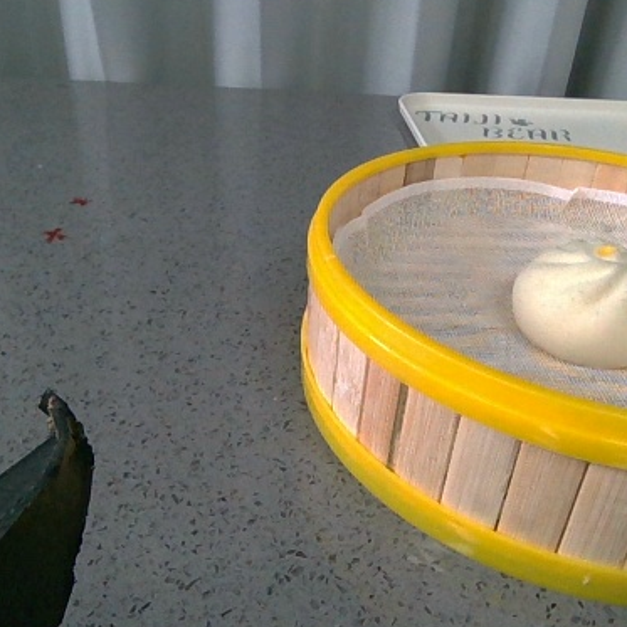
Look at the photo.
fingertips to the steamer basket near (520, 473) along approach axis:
6.0 cm.
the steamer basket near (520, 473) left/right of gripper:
Right.
